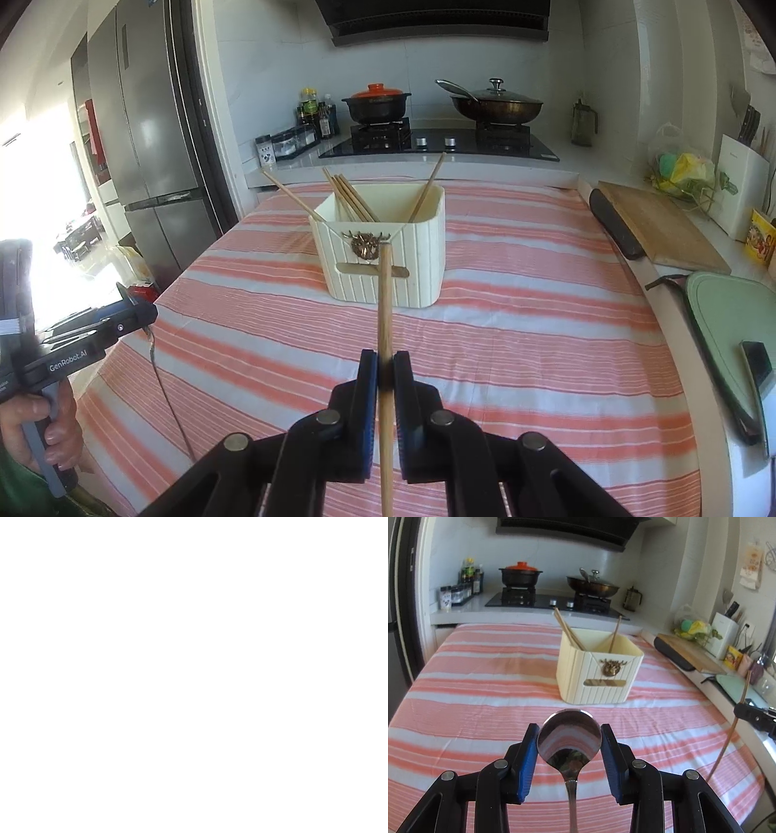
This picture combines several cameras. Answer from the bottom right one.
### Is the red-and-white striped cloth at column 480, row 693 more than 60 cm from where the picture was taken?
No.

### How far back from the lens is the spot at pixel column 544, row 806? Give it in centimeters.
19.4 cm.

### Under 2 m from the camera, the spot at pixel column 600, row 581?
Yes.

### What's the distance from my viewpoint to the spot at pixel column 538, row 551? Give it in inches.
40.3 in.

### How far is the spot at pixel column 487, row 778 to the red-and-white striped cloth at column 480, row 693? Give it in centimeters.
33.0 cm.

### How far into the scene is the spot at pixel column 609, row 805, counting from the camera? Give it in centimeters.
21.2 cm.

